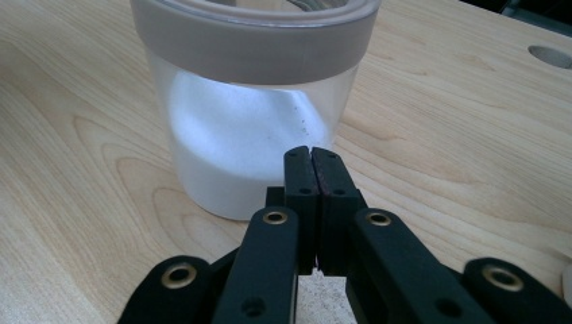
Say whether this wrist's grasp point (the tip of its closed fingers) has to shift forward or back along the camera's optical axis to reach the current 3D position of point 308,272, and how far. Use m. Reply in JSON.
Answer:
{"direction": "back", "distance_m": 0.030}

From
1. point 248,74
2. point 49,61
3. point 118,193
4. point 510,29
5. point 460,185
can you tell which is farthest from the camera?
point 510,29

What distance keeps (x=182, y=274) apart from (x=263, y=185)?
0.142ft

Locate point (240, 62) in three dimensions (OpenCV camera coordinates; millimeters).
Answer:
(-11, -25, 75)

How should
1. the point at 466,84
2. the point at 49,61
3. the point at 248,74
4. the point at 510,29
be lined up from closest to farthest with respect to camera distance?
the point at 248,74 → the point at 49,61 → the point at 466,84 → the point at 510,29

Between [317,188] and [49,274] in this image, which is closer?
[317,188]

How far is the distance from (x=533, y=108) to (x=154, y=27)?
282 millimetres

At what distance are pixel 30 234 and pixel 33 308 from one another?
33 mm

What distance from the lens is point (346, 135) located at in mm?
186

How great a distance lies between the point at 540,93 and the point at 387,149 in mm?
178

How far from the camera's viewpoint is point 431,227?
0.481 ft

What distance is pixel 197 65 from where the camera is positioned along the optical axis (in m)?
0.08

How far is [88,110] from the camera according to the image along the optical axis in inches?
6.88

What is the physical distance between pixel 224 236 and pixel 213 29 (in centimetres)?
9.0

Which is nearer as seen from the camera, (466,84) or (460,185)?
(460,185)

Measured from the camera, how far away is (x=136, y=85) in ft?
0.64

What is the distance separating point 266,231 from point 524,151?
210mm

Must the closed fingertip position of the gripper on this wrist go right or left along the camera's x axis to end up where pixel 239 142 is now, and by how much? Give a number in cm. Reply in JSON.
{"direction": "left", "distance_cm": 2.5}

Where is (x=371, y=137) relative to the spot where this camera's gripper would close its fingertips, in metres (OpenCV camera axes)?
(0.046, -0.022, 0.076)

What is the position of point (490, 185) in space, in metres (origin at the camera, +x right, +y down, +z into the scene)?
(0.120, 0.014, 0.171)

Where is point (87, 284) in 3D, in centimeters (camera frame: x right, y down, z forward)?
(-7.6, 4.7, 11.1)

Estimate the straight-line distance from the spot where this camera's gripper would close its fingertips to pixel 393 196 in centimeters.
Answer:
6.8

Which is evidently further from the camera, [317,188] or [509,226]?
[509,226]

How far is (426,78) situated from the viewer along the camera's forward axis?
24.6 cm

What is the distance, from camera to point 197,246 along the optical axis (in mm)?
126

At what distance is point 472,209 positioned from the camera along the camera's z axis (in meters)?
0.16

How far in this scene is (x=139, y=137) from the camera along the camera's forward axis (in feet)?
0.54
